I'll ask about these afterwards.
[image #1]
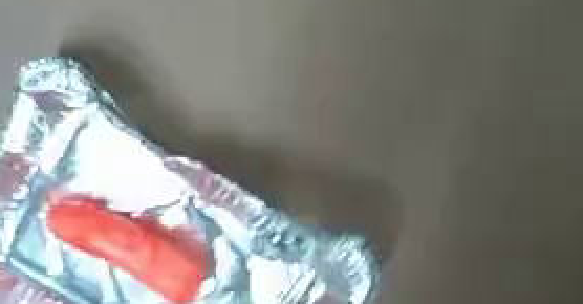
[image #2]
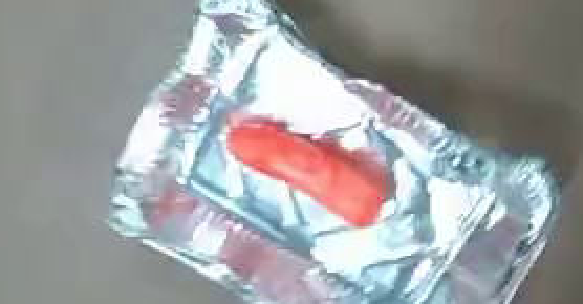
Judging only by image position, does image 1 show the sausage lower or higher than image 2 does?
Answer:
lower
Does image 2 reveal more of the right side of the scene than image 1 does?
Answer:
no
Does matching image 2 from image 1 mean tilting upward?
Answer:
no
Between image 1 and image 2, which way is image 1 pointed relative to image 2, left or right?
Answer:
right
